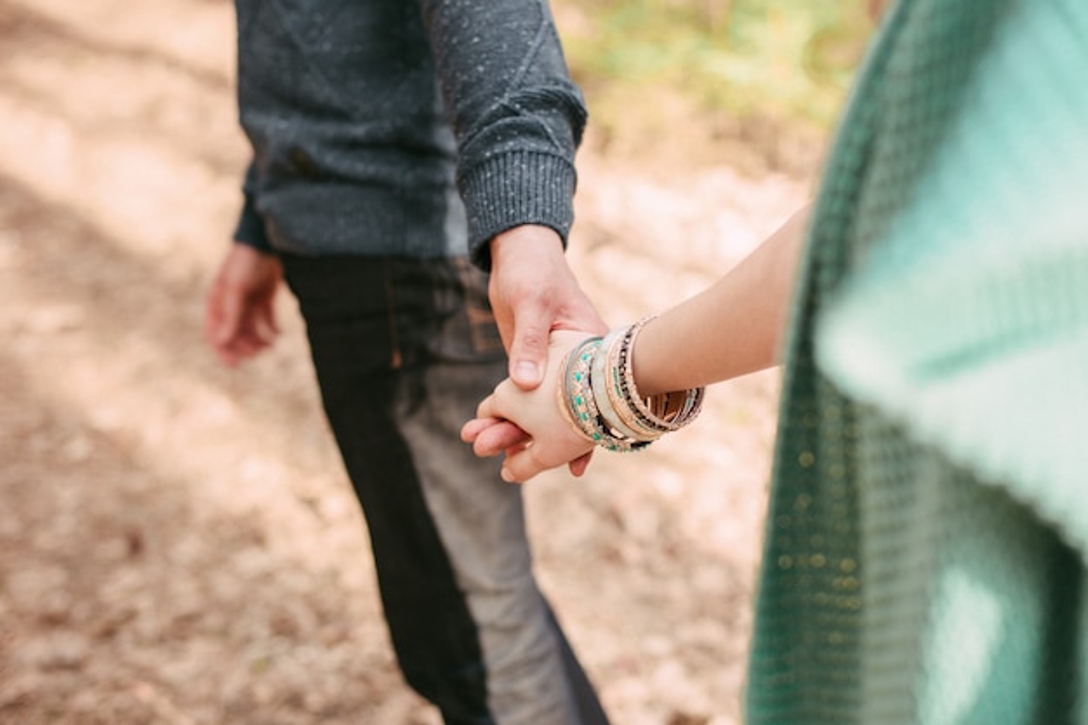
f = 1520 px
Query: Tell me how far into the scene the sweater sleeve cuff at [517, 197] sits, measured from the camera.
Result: Approximately 1036 mm
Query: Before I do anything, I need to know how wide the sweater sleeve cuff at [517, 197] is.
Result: Approximately 80 mm
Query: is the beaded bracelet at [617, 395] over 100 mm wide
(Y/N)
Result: N
